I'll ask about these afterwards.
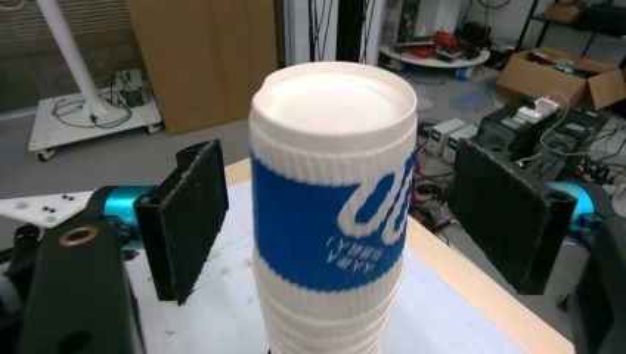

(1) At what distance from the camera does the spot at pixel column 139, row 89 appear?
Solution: It's roughly 2.03 m from the lens.
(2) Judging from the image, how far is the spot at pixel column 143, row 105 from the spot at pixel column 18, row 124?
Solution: Around 0.86 m, point to point.
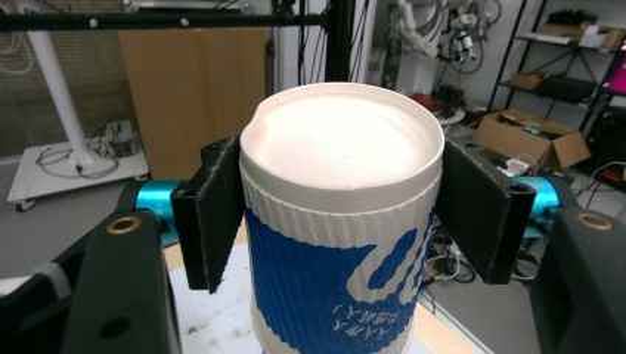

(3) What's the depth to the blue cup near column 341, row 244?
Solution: Roughly 0.08 m.
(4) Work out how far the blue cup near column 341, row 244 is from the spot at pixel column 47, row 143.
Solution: Close to 2.90 m.
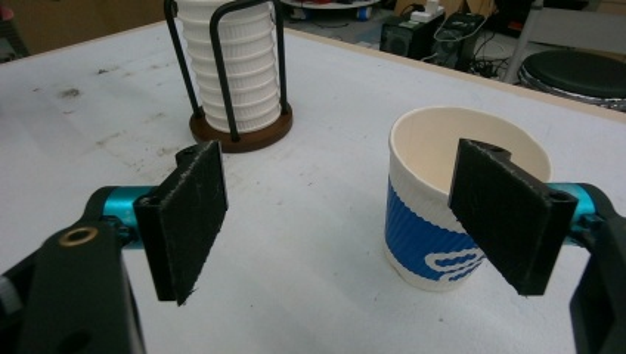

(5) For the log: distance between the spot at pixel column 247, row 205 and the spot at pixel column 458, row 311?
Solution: 0.16 m
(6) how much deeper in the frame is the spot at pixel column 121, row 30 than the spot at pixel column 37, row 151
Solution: I'd say 1.43 m.
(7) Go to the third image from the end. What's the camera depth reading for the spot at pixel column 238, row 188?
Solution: I'd say 0.63 m.
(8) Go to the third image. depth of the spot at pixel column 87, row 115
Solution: Depth: 0.36 m.
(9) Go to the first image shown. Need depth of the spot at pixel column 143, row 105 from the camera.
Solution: 2.09 m from the camera.
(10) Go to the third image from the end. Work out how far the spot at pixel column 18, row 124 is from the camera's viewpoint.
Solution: 2.11 m, roughly.
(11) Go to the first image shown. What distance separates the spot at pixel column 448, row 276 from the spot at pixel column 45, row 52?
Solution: Around 2.70 m.
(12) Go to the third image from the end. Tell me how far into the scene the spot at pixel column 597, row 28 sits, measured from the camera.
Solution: Maybe 2.11 m.
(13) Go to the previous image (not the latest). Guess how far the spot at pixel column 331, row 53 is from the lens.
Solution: 1.25 m or so.
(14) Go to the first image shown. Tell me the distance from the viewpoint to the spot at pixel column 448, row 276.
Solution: Roughly 0.49 m from the viewpoint.
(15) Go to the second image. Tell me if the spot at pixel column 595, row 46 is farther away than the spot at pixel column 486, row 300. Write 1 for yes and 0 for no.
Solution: 1
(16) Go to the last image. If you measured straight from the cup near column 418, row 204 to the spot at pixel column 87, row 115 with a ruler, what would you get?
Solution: The distance is about 0.38 m.
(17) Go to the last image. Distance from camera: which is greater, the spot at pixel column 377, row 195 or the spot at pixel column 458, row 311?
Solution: The spot at pixel column 377, row 195 is deeper.
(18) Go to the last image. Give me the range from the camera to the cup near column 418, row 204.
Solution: Somewhere near 0.15 m.
